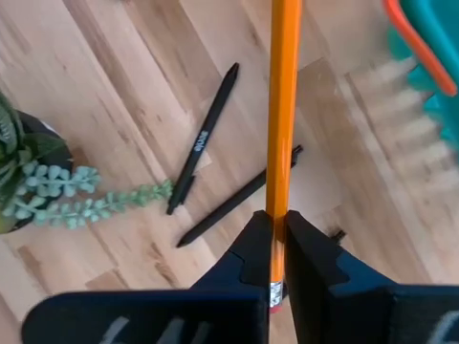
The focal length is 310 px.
[request] Judging sizes from this photo as if everything were the same distance away, would you overestimate or underestimate the size of the pen located at (x=185, y=178) relative to the orange pencil located at (x=280, y=96)?
[reply] underestimate
[request] To crop this photo so the pen located at (x=185, y=178) is cut out but the orange pencil located at (x=280, y=96) stays in, which side should be trimmed: left or right?
[reply] left
[request] If the camera faces along -z, as in OpenGL, which would have the smaller z coordinate, the pen located at (x=185, y=178) or the orange pencil located at (x=280, y=96)?
[reply] the pen
[request] After turning the image 90 degrees counterclockwise, is the orange pencil located at (x=280, y=96) below or above the pen located at (x=185, y=178)?
[reply] above
